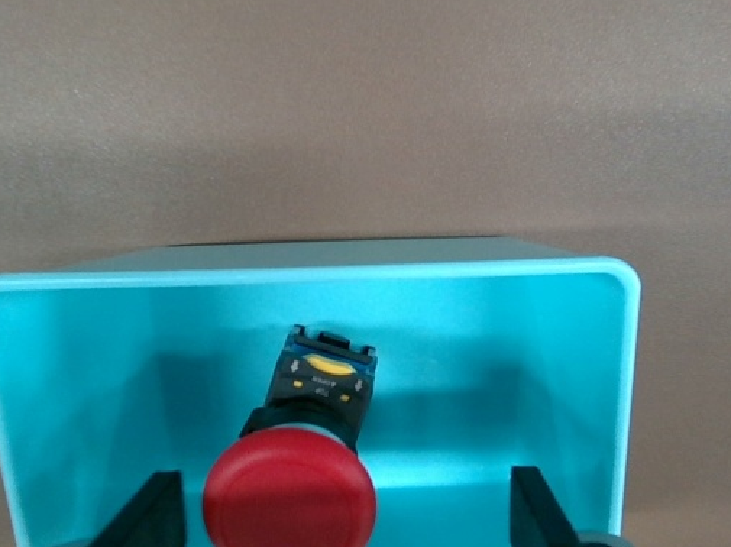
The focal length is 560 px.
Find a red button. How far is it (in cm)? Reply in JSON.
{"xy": [288, 495], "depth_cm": 12.0}
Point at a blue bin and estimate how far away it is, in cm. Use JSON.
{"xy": [125, 365], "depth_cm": 17.4}
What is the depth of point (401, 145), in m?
0.180
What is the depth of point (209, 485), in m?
0.122
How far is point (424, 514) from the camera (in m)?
0.194
